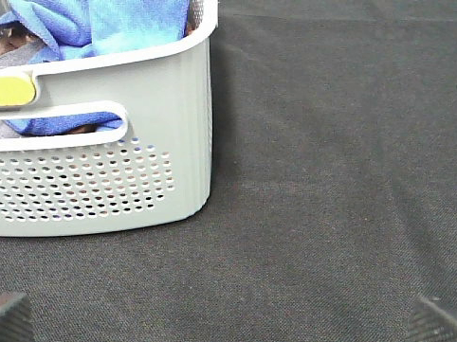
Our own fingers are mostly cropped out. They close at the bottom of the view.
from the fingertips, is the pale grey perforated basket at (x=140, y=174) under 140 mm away No
